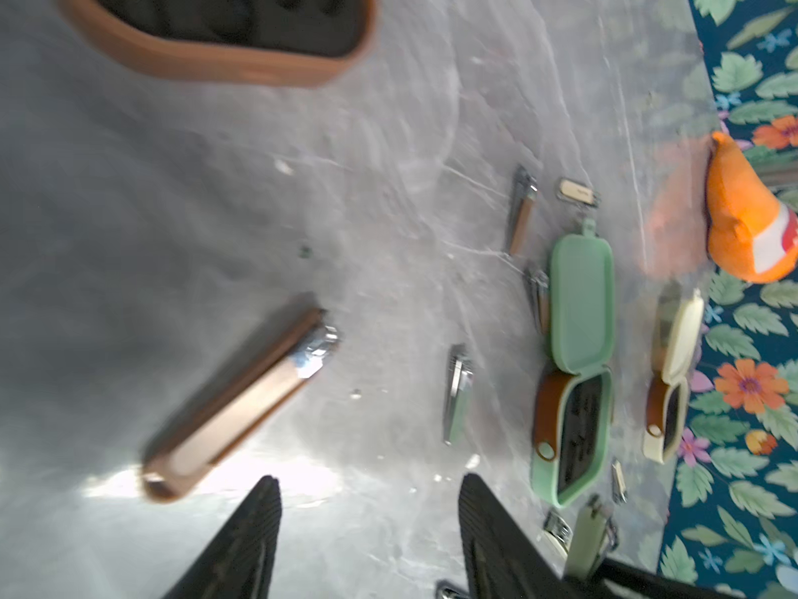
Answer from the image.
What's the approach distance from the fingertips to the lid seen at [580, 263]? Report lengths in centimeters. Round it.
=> 22 centimeters
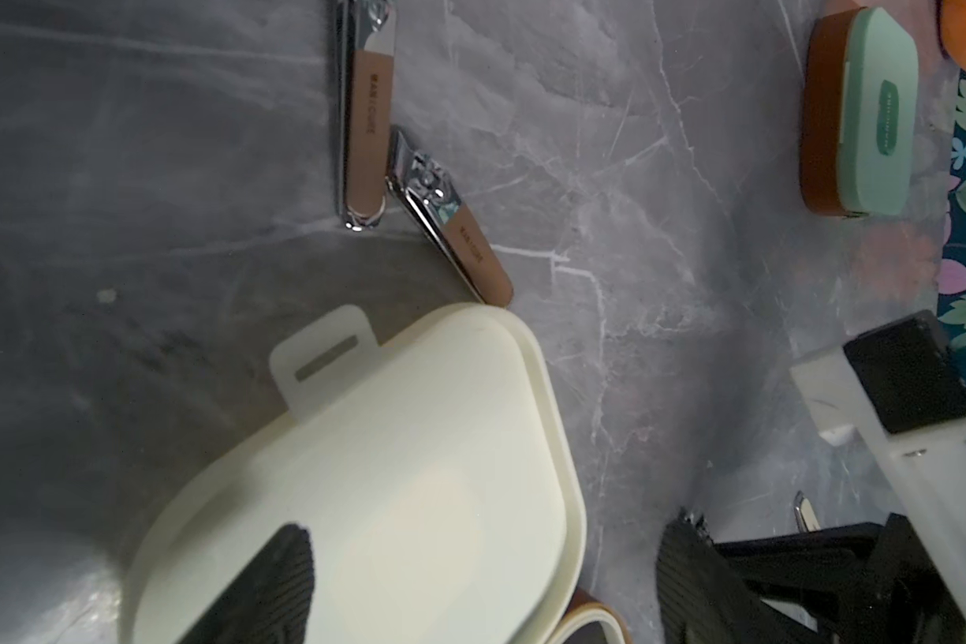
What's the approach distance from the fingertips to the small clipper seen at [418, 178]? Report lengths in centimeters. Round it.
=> 7 centimeters
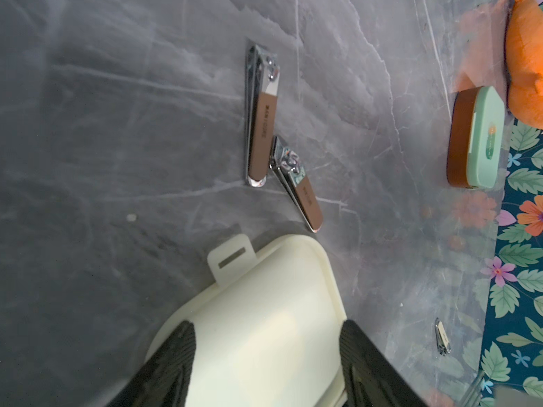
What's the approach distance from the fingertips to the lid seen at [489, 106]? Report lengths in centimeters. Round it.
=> 22 centimeters
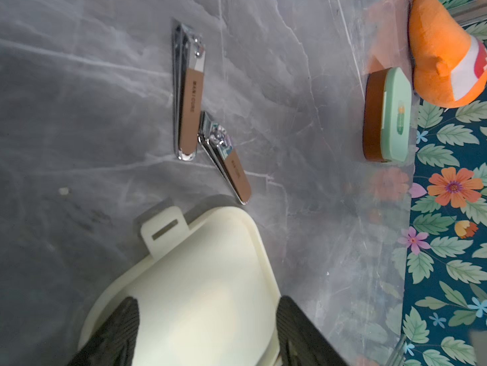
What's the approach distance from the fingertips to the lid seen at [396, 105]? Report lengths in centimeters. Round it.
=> 23 centimeters
